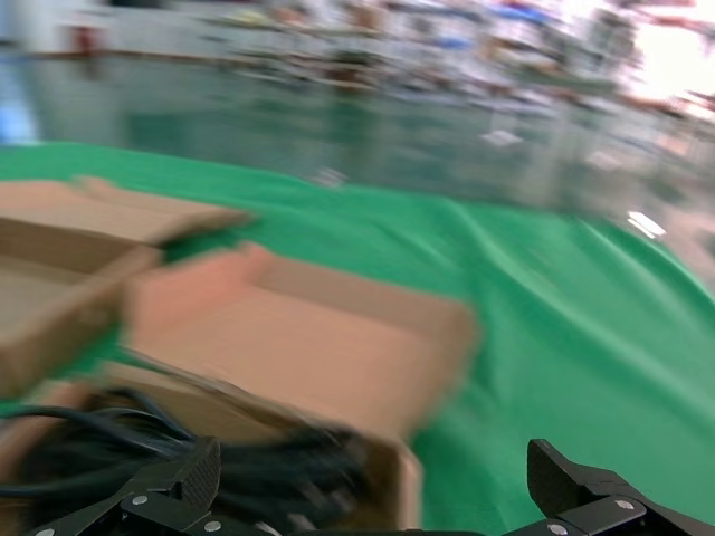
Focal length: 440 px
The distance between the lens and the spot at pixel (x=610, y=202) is 2.74 m.
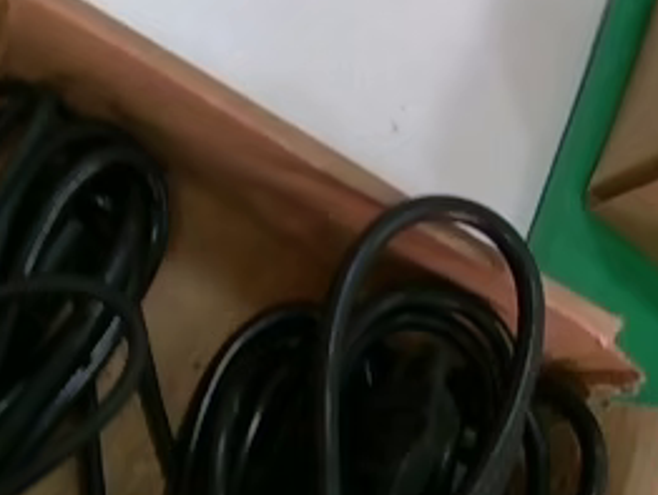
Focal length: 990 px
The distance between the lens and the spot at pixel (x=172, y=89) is 0.23 m.
